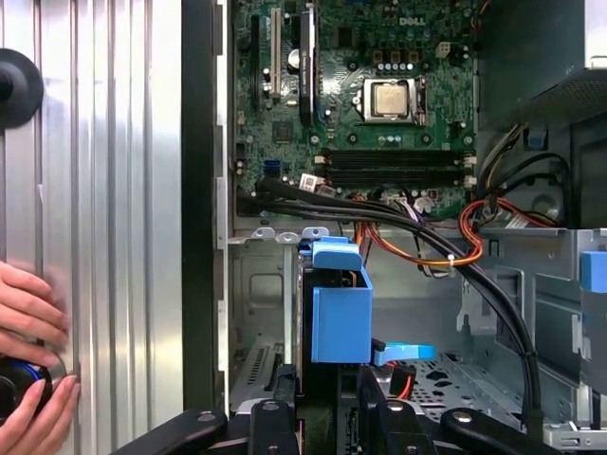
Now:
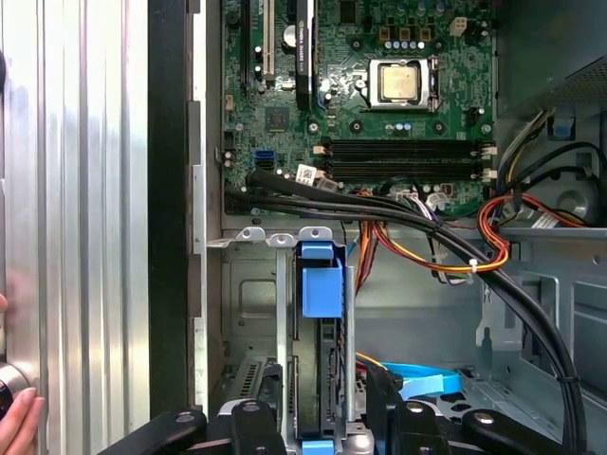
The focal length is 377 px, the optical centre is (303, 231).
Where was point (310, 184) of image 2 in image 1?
[312, 190]
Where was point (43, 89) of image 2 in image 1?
[76, 105]
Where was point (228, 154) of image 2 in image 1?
[239, 164]
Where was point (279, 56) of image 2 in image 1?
[284, 76]
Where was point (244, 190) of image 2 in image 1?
[254, 194]
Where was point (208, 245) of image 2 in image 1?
[228, 242]
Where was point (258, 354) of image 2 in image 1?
[266, 339]
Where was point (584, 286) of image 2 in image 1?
[543, 277]
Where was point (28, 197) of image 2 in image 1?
[63, 201]
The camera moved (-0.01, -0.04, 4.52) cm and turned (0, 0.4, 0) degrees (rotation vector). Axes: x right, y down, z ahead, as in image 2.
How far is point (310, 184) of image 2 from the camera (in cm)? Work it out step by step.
Same point in image 1: (312, 190)
Lens distortion: small
Corrected for the turn = (312, 190) rotated by (0, -0.4, 0) degrees = (309, 190)
Disparity in y = 190 − 184 = 6 px, too small to triangulate
Depth by eye ≈ 26.8 cm
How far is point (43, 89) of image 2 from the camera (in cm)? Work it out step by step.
Same point in image 1: (76, 105)
Lens distortion: small
Corrected for the turn = (76, 105) rotated by (0, -0.4, 0) degrees = (72, 104)
Disparity in x = 72 − 43 = 29 px
Pixels from centre = 72 − 303 = -231 px
Depth = (focal length × move right − pixels from centre × move ahead) / disparity = (377 × (-0.01) − (-231) × 4.52) / 29 = (-3.77 − (-1044.12)) / 29 = 1040.35 / 29 = 35.9 cm
